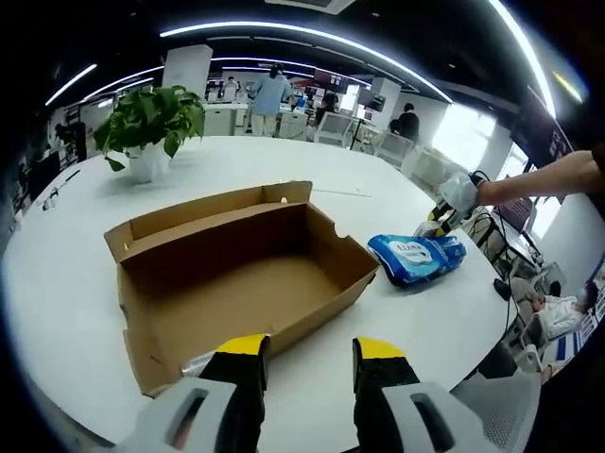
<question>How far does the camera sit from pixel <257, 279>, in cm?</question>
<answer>28.8cm</answer>
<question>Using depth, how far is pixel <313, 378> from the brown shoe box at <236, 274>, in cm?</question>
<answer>18.4cm</answer>
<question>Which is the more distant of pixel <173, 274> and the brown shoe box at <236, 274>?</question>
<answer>the brown shoe box at <236, 274></answer>
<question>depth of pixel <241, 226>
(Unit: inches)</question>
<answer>10.1in</answer>
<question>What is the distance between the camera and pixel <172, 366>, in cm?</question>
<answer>15.9cm</answer>
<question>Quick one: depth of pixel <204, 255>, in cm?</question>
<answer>24.1cm</answer>
